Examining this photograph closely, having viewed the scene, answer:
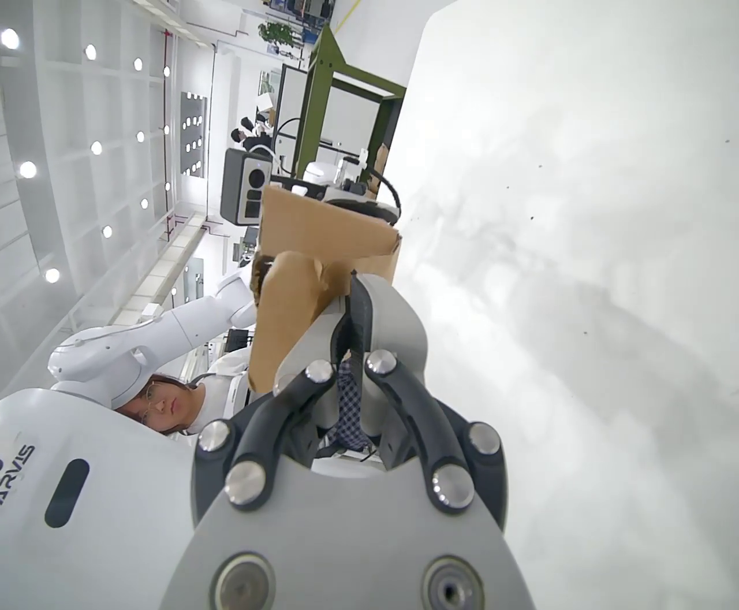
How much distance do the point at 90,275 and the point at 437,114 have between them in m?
5.627

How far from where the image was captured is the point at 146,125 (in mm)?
4904

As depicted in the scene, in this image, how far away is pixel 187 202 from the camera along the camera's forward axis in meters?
6.094

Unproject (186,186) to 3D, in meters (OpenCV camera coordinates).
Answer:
(-3.799, -2.268, 5.962)

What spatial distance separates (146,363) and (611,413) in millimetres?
650

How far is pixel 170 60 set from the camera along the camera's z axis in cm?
503.9

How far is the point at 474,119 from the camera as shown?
0.368 meters

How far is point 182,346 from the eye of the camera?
510mm

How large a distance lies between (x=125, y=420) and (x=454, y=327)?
1.561 feet

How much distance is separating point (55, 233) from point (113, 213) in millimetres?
1121

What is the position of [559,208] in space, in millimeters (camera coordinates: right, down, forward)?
(192, -77, 251)

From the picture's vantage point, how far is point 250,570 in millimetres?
43

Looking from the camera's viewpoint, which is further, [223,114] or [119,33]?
[223,114]

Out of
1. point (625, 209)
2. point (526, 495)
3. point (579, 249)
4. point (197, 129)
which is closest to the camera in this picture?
point (625, 209)

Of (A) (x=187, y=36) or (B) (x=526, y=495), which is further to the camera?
(A) (x=187, y=36)

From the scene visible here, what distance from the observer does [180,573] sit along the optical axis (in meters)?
0.044

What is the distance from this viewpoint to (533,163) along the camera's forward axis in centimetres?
28.0
